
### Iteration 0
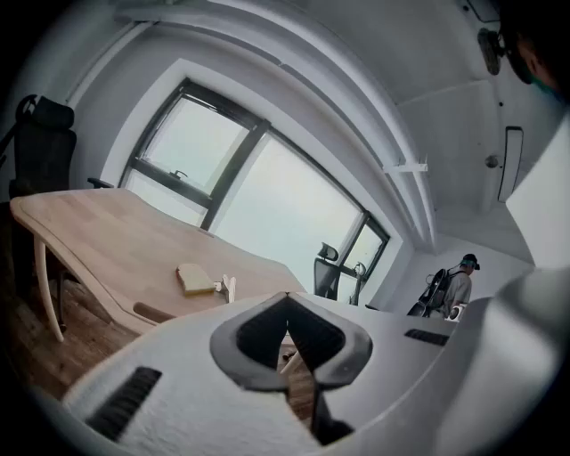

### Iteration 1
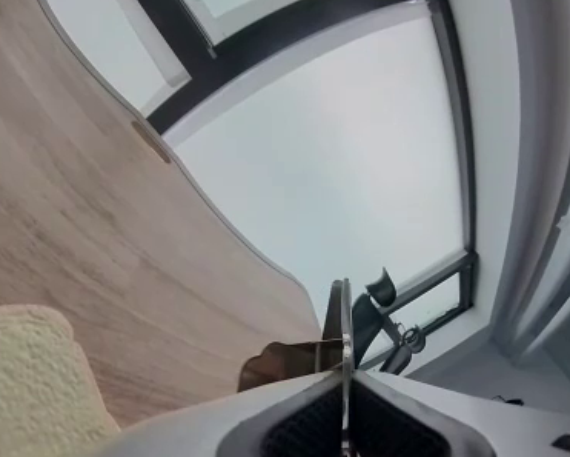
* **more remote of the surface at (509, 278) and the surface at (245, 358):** The surface at (509, 278).
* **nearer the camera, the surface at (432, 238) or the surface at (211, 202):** The surface at (211, 202).
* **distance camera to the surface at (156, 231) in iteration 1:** 36.0 cm.
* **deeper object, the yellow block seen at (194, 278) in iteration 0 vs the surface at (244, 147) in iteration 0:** The surface at (244, 147) in iteration 0.
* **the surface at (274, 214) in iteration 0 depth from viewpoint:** 135.3 cm.
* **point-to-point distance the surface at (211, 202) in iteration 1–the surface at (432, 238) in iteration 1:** 132.6 cm.
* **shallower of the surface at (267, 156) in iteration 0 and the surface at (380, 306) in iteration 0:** The surface at (267, 156) in iteration 0.
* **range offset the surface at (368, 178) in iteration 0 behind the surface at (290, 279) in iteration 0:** 38.1 cm.
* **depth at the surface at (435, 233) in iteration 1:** 127.3 cm.
